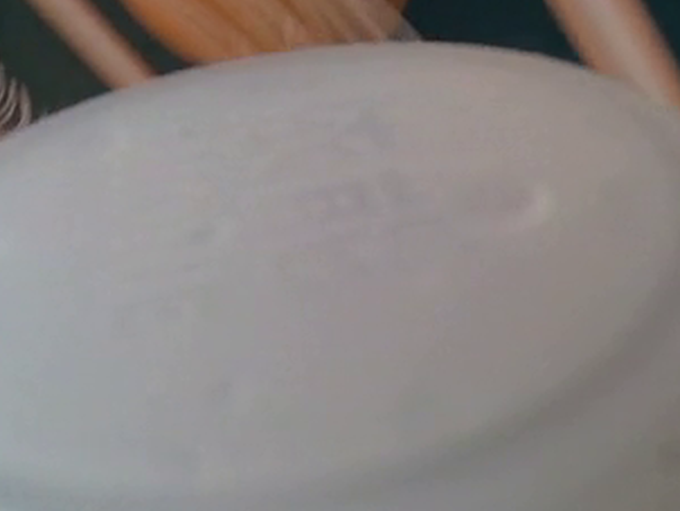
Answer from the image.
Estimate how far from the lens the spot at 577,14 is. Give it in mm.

Roughly 509 mm

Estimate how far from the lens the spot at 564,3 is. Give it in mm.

Roughly 508 mm

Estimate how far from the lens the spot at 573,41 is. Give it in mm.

Roughly 523 mm

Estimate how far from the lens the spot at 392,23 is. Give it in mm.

Roughly 565 mm

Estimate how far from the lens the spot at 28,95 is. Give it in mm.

Roughly 758 mm

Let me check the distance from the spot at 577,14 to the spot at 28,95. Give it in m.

Roughly 0.466 m

